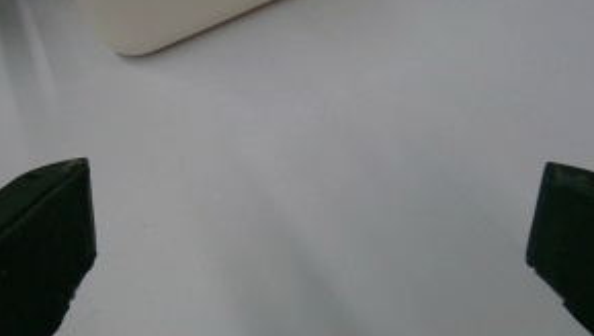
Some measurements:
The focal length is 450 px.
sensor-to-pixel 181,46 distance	32 centimetres.
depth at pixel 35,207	7 centimetres.
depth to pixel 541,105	27 centimetres.
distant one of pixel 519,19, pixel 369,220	Pixel 519,19.
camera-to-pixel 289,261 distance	22 centimetres.
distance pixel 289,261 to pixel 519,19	24 centimetres.
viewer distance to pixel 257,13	34 centimetres.
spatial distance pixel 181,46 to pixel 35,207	28 centimetres.
